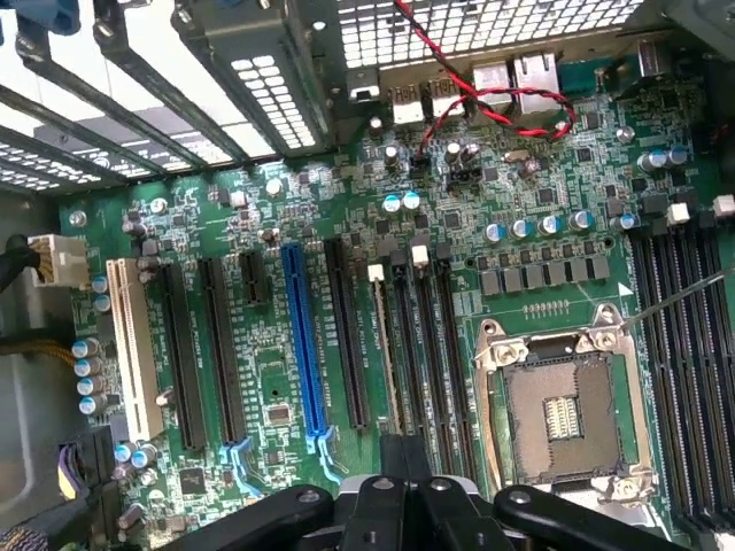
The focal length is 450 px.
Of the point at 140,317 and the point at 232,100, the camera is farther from the point at 140,317.
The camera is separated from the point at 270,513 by 0.09 metres.
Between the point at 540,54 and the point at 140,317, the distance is 0.21 metres.
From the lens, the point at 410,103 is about 0.20 metres away.
